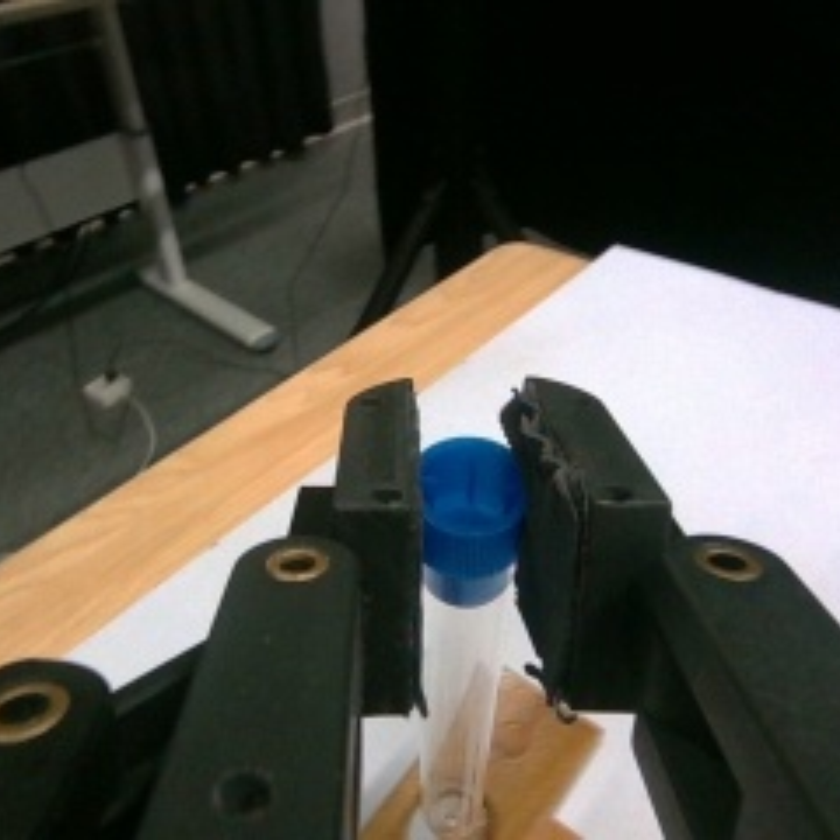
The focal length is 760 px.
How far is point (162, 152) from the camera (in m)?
2.143
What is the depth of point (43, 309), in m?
1.843
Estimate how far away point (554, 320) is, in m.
0.521
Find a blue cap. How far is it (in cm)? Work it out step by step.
Position in the image: (470, 470)
Edge pixels: (472, 439), (472, 603)
Size in pixels = 603 - 439 = 164 px
Physical size ≈ 2.0 cm
Distance = focal length * physical size / size in pixels = 760 * 2.0 / 164 = 9.3 cm
